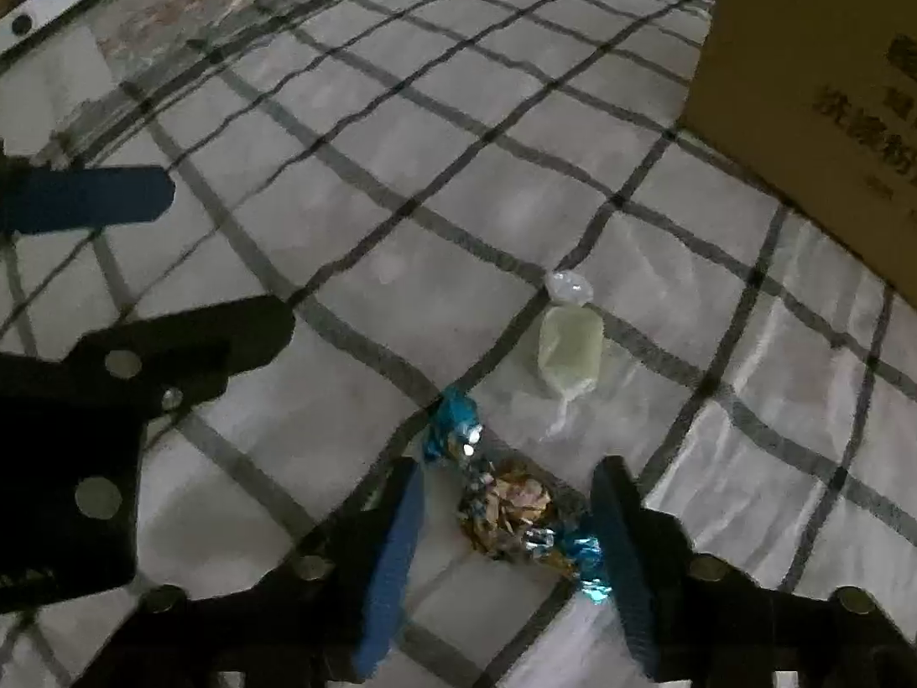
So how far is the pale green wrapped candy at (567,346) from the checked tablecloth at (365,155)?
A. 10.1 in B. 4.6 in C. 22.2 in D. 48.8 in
B.
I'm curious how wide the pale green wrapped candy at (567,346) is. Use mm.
19 mm
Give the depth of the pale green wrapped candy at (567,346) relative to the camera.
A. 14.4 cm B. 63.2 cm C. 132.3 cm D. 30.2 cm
A.
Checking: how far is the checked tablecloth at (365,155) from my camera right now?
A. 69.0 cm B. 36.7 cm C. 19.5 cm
C.
